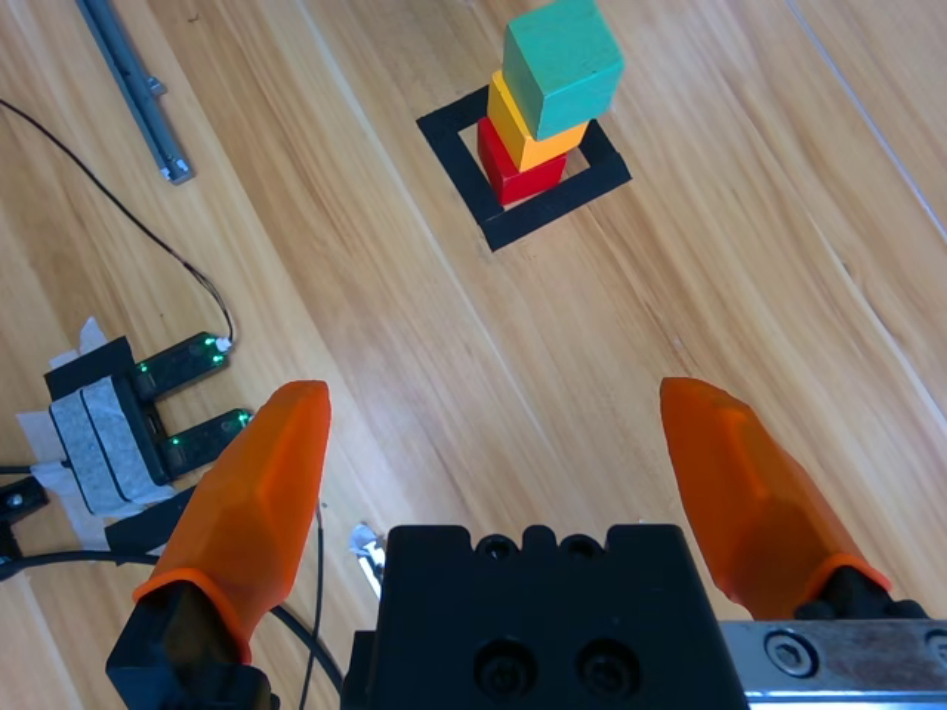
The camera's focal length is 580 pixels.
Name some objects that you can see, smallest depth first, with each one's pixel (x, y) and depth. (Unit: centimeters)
green cube: [563, 67], 25.3 cm
yellow cube: [505, 116], 30.1 cm
red cube: [511, 185], 34.4 cm
gray metal rail: [139, 89], 36.6 cm

